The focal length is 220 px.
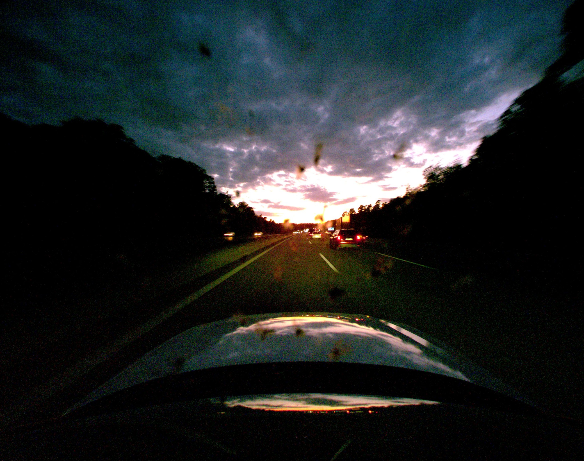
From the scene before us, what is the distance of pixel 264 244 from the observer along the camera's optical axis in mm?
22120

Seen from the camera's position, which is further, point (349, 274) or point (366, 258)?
point (366, 258)

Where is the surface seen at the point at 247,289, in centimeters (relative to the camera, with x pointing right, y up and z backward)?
(-131, -158, -581)

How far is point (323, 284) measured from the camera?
628cm

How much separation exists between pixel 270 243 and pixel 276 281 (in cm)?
1937

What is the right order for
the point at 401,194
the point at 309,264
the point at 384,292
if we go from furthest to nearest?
the point at 401,194 > the point at 309,264 > the point at 384,292

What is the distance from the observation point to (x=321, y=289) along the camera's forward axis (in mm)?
5781

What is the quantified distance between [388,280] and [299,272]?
2964 mm

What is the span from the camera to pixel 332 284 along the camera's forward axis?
621cm

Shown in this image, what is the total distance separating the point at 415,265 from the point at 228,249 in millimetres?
8770

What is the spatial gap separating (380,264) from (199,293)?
7.50m

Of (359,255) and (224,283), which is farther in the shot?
(359,255)

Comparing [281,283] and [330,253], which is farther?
[330,253]

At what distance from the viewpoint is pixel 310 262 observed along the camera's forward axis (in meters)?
10.5

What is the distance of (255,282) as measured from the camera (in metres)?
6.60

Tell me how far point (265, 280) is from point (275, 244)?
61.1 feet

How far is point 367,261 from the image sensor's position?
10529mm

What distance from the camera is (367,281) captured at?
6.48 metres

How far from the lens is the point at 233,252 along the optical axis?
1191cm

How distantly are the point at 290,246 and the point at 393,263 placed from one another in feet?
42.4

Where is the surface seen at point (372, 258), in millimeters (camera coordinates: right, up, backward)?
(4129, -1544, -11849)

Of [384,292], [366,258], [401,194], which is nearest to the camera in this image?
[384,292]

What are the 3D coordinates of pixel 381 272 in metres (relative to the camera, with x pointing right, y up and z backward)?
(3.04, -1.54, -7.79)
